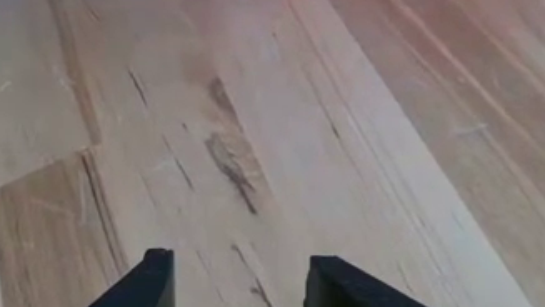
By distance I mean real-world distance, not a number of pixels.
Q1. What's the distance between the spot at column 414, row 272 and the spot at column 502, row 80?
A1. 6.3 centimeters

Q2. Which sits closer to the camera, the spot at column 512, row 67 or the spot at column 405, row 299, in this frame?
A2. the spot at column 405, row 299

Q3. What depth would a depth sensor at the camera report for the spot at column 415, row 254?
A3. 14.3 centimeters

